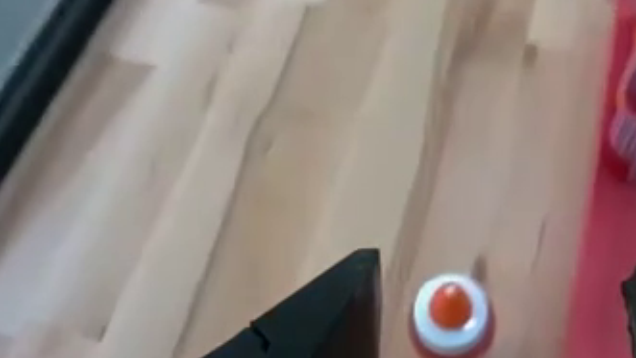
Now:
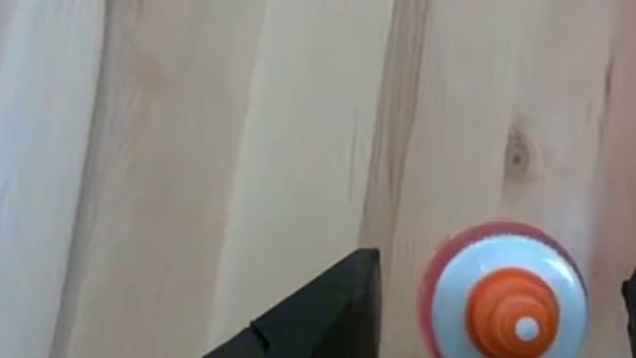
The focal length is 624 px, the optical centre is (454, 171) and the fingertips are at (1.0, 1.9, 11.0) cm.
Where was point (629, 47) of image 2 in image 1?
[556, 216]
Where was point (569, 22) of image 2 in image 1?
[520, 197]
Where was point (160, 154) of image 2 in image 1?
[257, 251]
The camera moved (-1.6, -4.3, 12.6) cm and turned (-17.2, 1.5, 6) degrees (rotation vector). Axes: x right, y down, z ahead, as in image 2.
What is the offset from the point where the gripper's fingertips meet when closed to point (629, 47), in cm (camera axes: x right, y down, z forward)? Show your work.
In image 1: (556, 216)
Lens distortion: small
Corrected for the turn = (556, 216) rotated by (17.2, -1.5, -6) degrees = (536, 16)
Parallax in x = 536 - 629 = -93 px
Pixels from centre = 536 - 454 = 82 px
Depth = (focal length * move right - pixels from centre * move ahead) / parallax = (624 * (-1.6) - 82 * 12.6) / (-93) = (-998.4 - 1033.2) / (-93) = -2031.6 / (-93) = 21.8 cm
Right of the camera = (x - centre x) * depth / focal length = (629 - 454) * 21.8 / 624 = 6.1 cm
Down from the camera = (y - centre y) * depth / focal length = (47 - 171) * 21.8 / 624 = -4.3 cm
Offset = (right, down, depth) - fingertips = (6.1, -4.3, 21.8) - (1.0, 1.9, 11.0) = (5.1, -6.2, 10.8) cm
Between the fingers? no
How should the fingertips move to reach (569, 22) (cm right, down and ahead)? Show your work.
In image 1: (520, 197)
Lens distortion: small
Corrected for the turn = (520, 197) rotated by (17.2, -1.5, -6) degrees = (498, 0)
Parallax in x = 498 - 569 = -71 px
Pixels from centre = 498 - 454 = 44 px
Depth = (focal length * move right - pixels from centre * move ahead) / parallax = (624 * (-1.6) - 44 * 12.6) / (-71) = (-998.4 - 554.4) / (-71) = -1552.8 / (-71) = 21.9 cm
Right of the camera = (x - centre x) * depth / focal length = (569 - 454) * 21.9 / 624 = 4.0 cm
Down from the camera = (y - centre y) * depth / focal length = (22 - 171) * 21.9 / 624 = -5.2 cm
Offset = (right, down, depth) - fingertips = (4.0, -5.2, 21.9) - (1.0, 1.9, 11.0) = (3.0, -7.1, 10.9) cm
Between the fingers? no
